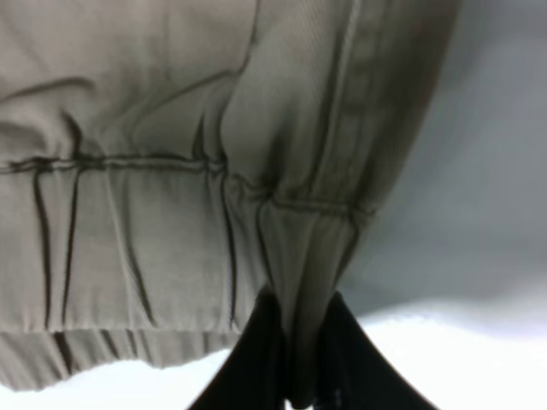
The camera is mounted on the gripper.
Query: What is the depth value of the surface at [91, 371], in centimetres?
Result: 16.3 cm.
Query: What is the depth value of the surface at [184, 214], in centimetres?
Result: 12.9 cm.
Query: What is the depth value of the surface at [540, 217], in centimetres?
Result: 11.0 cm.
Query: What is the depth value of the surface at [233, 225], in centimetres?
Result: 12.8 cm.
